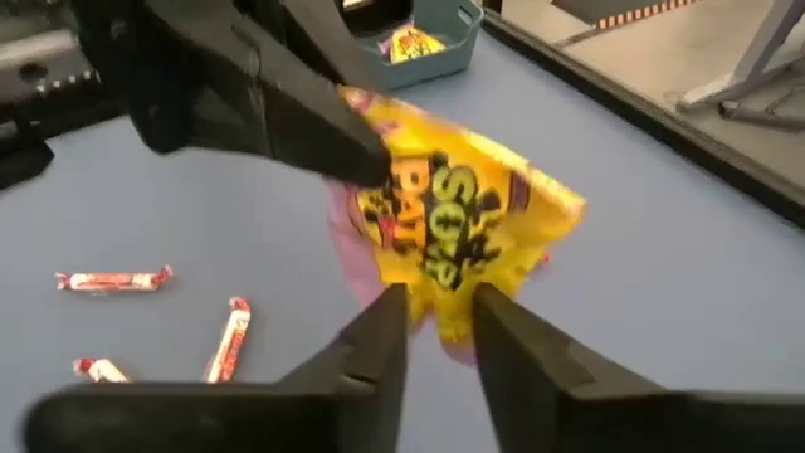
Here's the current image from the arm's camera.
In the robot's wrist image, does the tool tip move up or down to aim at the yellow candy packet near <450, 230>?
up
What's the image-vertical offset of the teal bin near <423, 68> from the gripper's line in the wrist camera (mm)? Leave out the unit. Count up as positive.
62
By how much should the gripper move forward to bring its tips level with the teal bin near <423, 68> (mm)? Leave out the unit.
375
